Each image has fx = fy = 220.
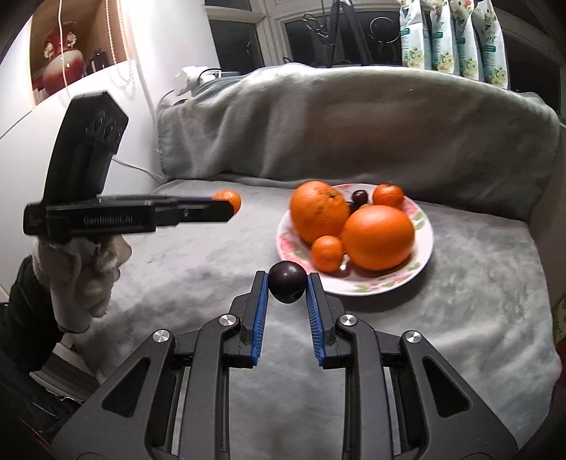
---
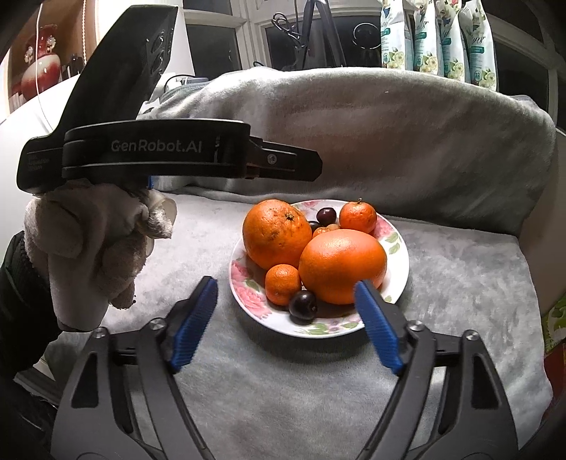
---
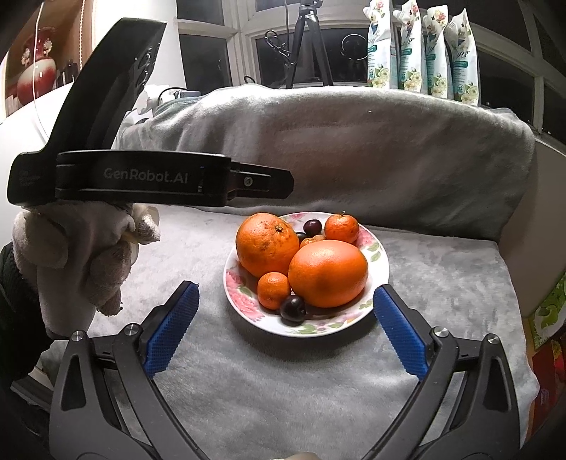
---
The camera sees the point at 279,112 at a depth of 0.261 metres.
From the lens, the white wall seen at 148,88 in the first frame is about 0.419 metres away.
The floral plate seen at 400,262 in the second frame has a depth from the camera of 0.183 metres.
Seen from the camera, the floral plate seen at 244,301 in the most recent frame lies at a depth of 0.203 metres.
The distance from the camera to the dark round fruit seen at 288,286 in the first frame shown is 0.112 metres.
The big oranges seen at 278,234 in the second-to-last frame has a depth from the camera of 0.194 metres.
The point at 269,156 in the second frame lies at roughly 0.101 metres from the camera.
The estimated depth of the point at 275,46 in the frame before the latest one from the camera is 0.835 metres.
